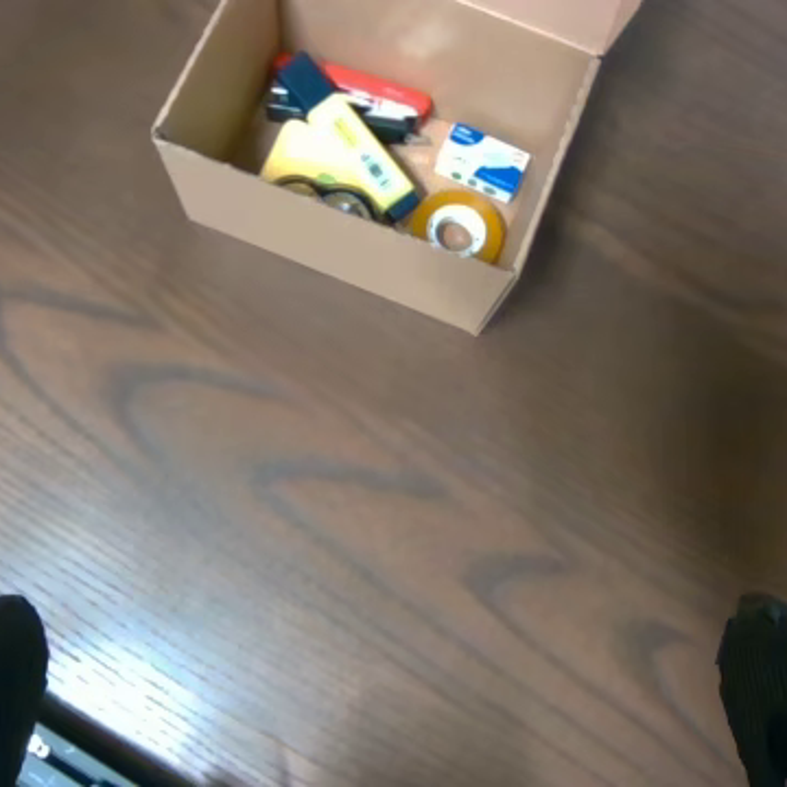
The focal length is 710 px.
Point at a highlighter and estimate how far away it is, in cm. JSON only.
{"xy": [318, 97], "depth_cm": 41.9}
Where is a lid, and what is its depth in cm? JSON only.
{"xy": [589, 36], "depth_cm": 36.4}
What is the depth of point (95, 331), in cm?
41.8
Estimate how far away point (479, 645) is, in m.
0.393
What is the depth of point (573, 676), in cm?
39.3
